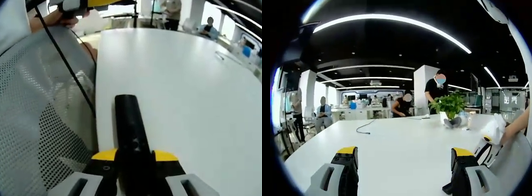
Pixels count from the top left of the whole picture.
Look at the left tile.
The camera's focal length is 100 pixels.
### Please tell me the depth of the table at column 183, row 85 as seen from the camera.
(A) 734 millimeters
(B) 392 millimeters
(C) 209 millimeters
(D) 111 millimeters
C

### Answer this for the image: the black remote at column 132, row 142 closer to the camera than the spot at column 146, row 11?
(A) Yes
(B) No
A

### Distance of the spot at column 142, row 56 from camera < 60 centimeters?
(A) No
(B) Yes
B

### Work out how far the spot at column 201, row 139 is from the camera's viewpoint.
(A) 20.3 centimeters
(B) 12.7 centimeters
B

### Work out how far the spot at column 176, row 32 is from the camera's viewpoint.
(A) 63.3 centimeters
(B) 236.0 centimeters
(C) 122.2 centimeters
A

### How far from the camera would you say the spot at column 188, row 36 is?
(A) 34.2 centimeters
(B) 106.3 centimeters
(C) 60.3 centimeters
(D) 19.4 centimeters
C

